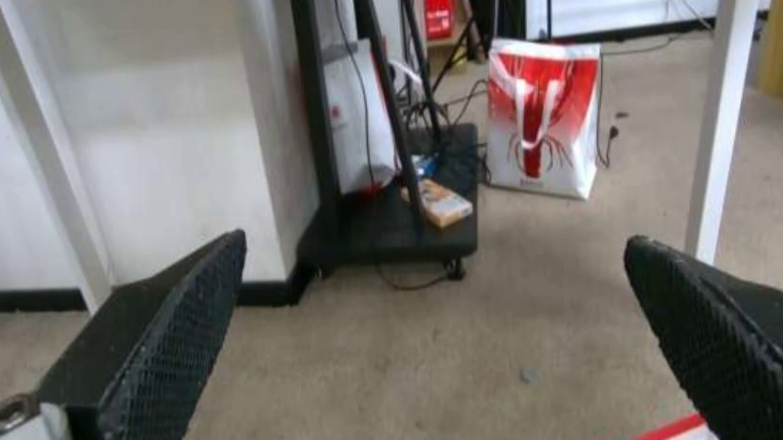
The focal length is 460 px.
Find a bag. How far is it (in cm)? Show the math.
Location: (543, 96)
Endpoints: (488, 116), (598, 121)
Apparent size = √((598 − 488)² + (121 − 116)²) = 110 px
True size ≈ 27.7 cm
Distance from the camera = focal length × true size ÷ apparent size = 460 × 27.7 ÷ 110 = 115.8 cm
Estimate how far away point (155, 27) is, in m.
0.849
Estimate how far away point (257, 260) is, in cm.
99.3
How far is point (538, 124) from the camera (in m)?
1.173
